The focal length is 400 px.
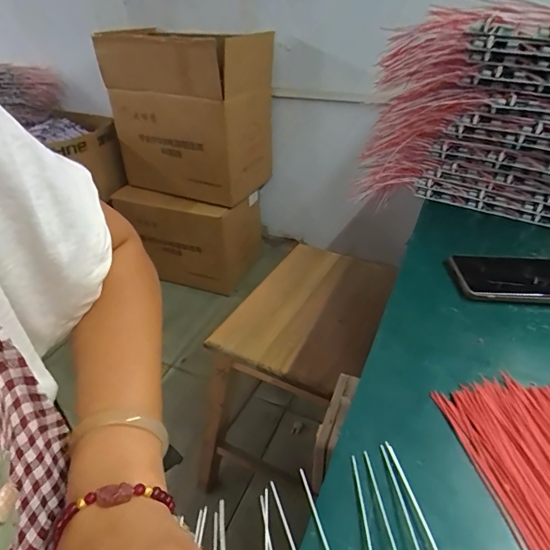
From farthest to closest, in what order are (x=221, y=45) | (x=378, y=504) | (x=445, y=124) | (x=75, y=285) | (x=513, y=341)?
(x=221, y=45) > (x=445, y=124) > (x=513, y=341) > (x=75, y=285) > (x=378, y=504)

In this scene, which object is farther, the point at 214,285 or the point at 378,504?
the point at 214,285

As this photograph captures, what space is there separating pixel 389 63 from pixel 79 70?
4.830 ft

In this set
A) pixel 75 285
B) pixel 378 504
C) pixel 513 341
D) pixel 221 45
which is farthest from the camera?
pixel 221 45

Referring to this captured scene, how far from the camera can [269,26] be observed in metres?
1.300

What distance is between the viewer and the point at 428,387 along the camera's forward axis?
333mm

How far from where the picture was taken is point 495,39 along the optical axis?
1.569 feet

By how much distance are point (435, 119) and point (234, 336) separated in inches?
17.87

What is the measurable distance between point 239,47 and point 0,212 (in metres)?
1.184

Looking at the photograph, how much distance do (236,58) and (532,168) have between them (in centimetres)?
99.6

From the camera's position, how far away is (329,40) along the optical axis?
1.027 meters

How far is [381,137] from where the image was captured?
674 millimetres

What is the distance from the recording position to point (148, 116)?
131.6 cm

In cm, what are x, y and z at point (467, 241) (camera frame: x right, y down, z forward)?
(30.2, -5.3, 62.5)

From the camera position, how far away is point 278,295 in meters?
0.746

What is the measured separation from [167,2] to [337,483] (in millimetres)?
1707

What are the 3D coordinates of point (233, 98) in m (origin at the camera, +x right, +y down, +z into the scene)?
(-0.139, -0.585, 1.318)

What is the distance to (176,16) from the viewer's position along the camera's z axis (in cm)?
147.2

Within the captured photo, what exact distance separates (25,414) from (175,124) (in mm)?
1215

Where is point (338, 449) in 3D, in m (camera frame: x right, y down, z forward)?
(0.046, 0.127, 0.289)

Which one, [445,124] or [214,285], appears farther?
[214,285]

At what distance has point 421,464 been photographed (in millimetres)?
278

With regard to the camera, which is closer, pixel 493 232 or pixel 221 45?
pixel 493 232
